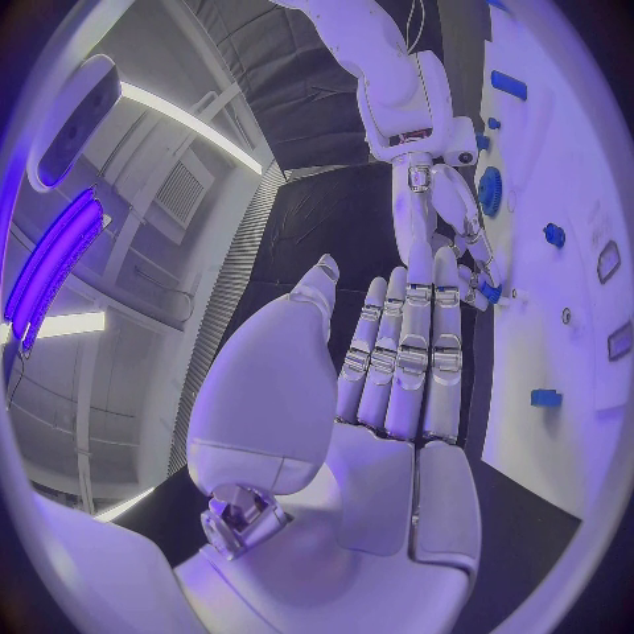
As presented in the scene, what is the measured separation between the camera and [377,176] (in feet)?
3.130

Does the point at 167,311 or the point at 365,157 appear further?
the point at 167,311

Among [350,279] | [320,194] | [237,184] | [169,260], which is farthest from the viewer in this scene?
[237,184]

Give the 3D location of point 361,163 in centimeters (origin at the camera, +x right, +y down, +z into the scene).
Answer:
(29.3, -89.0, 106.0)

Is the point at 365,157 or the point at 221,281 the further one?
the point at 221,281

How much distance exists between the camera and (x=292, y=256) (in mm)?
1058

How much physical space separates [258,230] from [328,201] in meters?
0.685

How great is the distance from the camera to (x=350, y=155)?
3.381ft

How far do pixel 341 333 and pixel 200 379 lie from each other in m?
1.232

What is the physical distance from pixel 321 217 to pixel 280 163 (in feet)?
1.972

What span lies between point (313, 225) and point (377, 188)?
43.2 cm

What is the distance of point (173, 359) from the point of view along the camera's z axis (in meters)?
1.389

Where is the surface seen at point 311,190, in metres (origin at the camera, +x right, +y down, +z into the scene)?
(-0.064, -0.747, 1.161)

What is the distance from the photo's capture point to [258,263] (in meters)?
1.194

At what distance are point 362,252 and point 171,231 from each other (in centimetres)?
186.5

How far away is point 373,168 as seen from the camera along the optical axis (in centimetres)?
98.8

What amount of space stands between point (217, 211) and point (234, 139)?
93.0 centimetres

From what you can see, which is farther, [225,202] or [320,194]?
[225,202]

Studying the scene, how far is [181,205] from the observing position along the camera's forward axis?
4.513 ft

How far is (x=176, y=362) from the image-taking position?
1382mm

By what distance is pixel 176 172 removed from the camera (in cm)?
121.7

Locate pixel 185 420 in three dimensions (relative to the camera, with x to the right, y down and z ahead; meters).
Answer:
(-1.177, 0.708, 1.208)

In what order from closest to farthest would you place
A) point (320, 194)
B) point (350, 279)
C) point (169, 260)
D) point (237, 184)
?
point (350, 279)
point (320, 194)
point (169, 260)
point (237, 184)
